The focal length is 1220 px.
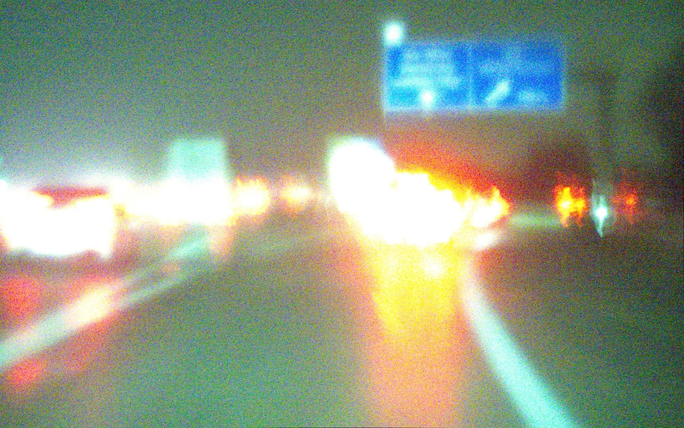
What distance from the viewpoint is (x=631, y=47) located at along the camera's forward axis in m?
53.8

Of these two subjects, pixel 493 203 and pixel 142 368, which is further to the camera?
pixel 493 203

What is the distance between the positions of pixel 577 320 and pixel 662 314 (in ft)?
4.98

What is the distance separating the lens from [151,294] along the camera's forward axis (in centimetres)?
1784

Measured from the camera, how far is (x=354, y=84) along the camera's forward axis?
55242 mm

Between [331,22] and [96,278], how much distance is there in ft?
115

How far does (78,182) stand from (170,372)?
1201cm

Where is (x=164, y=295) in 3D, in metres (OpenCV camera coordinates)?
(-2.66, 1.29, 18.54)

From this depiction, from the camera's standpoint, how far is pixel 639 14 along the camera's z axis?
5341cm

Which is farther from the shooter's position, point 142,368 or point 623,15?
point 623,15

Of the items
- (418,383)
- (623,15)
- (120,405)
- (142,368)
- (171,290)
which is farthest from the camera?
(623,15)

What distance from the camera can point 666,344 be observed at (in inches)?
496

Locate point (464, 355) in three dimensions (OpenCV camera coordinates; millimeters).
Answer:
(1193, 1384, 11681)

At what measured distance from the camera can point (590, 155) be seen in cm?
5435

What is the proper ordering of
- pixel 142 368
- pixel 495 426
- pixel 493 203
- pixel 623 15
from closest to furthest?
pixel 495 426
pixel 142 368
pixel 623 15
pixel 493 203

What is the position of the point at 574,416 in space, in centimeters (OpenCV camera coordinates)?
(162, 141, 843)

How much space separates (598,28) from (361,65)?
10642 millimetres

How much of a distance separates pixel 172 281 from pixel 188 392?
11.2 metres

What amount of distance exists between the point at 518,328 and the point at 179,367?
4586 mm

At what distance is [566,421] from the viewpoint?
838 centimetres

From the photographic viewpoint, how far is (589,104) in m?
54.4

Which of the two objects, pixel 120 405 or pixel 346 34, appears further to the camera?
pixel 346 34

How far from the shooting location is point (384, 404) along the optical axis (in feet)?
29.1
